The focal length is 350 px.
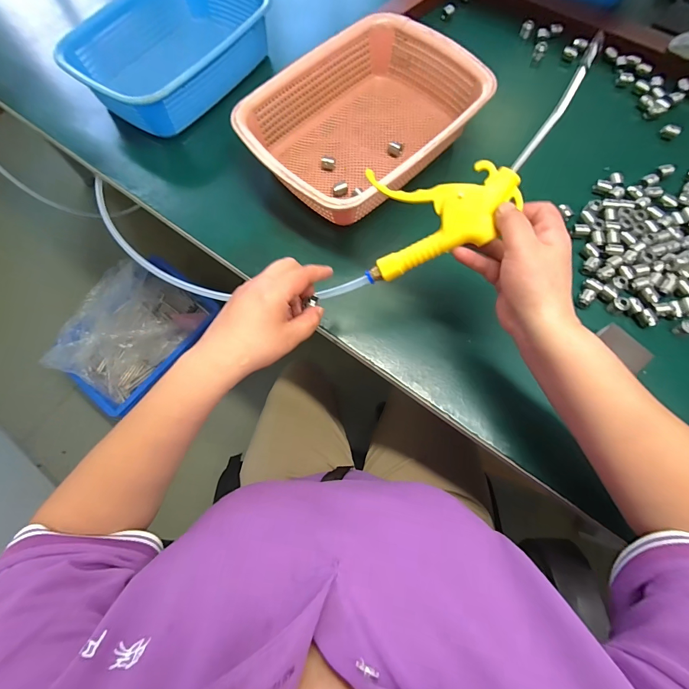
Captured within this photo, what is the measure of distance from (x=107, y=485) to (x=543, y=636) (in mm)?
311

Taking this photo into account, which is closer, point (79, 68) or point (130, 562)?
point (130, 562)

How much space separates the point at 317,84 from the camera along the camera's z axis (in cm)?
48.7

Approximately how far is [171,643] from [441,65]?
0.645m

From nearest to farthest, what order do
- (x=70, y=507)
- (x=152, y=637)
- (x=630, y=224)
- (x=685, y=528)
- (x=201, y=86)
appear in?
(x=152, y=637), (x=685, y=528), (x=70, y=507), (x=630, y=224), (x=201, y=86)

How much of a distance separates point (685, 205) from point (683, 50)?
266 mm

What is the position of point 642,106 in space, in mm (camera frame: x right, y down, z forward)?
(431, -345, 511)

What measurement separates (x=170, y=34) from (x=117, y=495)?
719mm

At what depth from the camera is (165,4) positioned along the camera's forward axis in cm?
56.9

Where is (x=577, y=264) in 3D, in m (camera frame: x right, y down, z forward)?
(0.286, -0.098, 0.433)

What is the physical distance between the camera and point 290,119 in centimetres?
49.0

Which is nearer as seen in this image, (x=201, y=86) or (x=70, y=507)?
(x=70, y=507)

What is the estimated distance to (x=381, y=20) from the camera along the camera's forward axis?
47.6 centimetres

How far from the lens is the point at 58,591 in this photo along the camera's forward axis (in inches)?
8.58

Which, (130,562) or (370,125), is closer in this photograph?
(130,562)

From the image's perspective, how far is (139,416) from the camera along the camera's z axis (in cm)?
29.2

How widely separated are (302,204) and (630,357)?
0.415m

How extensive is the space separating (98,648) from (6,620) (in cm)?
6.3

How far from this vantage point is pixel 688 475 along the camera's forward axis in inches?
9.59

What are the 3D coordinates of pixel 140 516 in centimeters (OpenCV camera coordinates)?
(-17.5, 14.7, 30.3)

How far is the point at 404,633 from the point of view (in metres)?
0.199

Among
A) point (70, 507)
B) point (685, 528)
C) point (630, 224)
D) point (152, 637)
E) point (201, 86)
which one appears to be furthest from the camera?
point (201, 86)

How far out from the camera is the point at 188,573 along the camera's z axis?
237 millimetres
